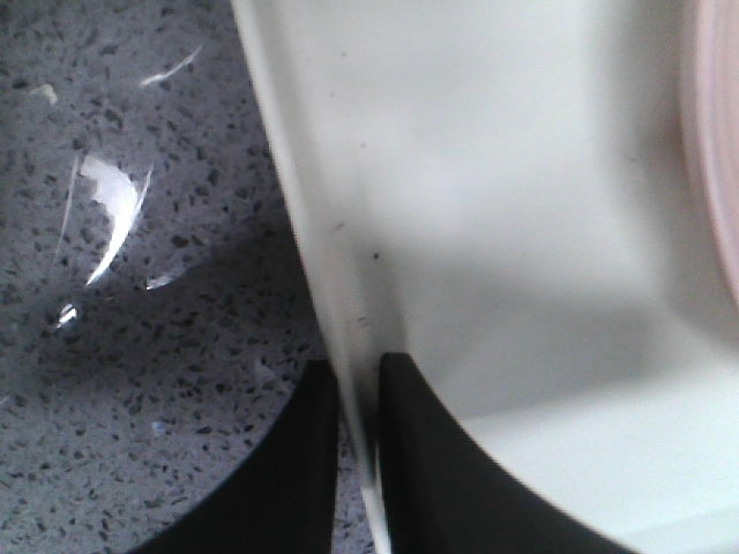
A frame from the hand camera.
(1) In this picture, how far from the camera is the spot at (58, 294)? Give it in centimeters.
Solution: 12.2
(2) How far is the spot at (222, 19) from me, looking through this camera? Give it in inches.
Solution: 4.4
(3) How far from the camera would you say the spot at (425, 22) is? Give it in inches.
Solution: 4.3
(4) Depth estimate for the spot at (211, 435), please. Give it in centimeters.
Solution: 13.1
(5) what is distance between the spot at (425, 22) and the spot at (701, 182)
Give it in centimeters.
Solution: 6.3
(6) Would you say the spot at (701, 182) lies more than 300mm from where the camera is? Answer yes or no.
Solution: no
